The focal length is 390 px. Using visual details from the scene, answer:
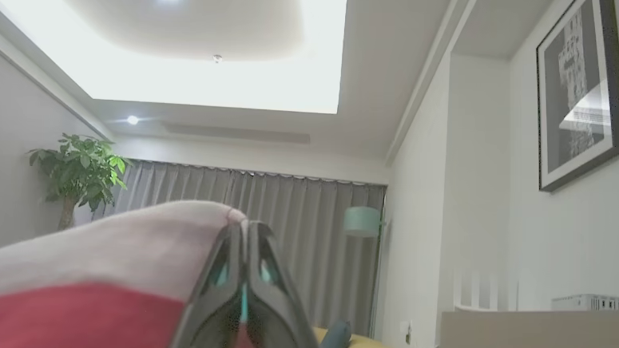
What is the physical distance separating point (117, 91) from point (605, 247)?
350.4 cm

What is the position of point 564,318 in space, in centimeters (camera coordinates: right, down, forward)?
(49.2, 28.4, 82.3)

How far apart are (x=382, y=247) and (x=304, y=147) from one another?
128.9 centimetres

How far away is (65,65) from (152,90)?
744 millimetres

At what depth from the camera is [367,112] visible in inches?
136.12

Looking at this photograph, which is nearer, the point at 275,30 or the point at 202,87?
the point at 275,30

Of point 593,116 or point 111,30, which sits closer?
point 593,116

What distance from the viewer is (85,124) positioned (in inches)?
150.40

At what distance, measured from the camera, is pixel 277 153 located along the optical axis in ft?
13.580

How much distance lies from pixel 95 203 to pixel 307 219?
6.642 feet

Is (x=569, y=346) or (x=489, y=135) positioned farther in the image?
(x=489, y=135)

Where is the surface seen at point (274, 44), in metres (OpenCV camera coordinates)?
(-0.248, -0.884, 2.758)

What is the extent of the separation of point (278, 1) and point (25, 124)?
93.14 inches

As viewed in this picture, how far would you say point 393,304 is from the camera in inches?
107.89

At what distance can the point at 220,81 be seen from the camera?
3.179 metres

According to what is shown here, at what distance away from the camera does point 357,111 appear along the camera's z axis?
11.389 feet

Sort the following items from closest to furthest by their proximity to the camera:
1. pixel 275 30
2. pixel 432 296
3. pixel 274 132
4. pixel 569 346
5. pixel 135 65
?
1. pixel 569 346
2. pixel 432 296
3. pixel 275 30
4. pixel 135 65
5. pixel 274 132

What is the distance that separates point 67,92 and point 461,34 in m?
3.314

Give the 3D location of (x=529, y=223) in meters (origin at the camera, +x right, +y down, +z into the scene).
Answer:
(0.877, 0.206, 1.729)

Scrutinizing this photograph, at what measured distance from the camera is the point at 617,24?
1.396 metres

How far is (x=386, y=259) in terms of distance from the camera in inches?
130.81

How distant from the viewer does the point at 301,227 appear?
3919 mm

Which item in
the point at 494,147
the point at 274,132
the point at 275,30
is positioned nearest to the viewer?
the point at 494,147
